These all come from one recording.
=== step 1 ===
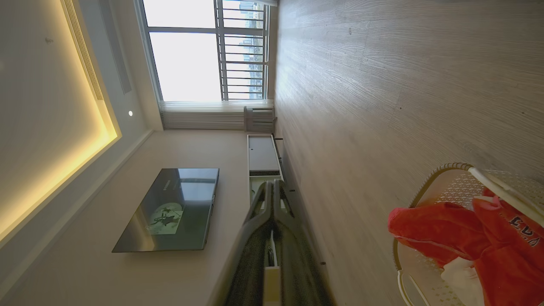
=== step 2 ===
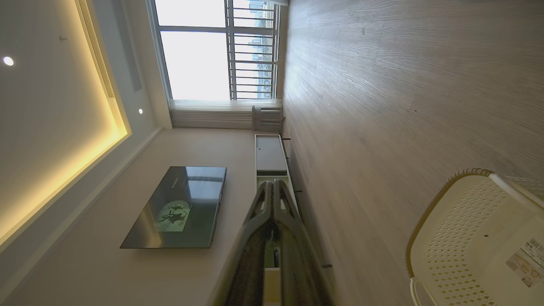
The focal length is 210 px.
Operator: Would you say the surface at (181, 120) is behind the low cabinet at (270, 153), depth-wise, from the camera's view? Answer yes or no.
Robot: Yes.
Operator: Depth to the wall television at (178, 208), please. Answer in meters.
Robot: 2.19m.
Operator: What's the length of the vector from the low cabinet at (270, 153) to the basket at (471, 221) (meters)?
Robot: 2.10m.
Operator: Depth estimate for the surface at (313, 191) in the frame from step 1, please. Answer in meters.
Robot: 1.70m.
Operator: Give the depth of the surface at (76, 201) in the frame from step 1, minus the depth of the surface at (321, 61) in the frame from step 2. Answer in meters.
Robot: 0.89m.
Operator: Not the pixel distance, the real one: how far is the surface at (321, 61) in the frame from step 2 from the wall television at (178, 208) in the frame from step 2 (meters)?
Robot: 1.96m.
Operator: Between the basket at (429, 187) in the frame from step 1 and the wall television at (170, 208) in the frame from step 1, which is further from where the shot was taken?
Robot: The wall television.
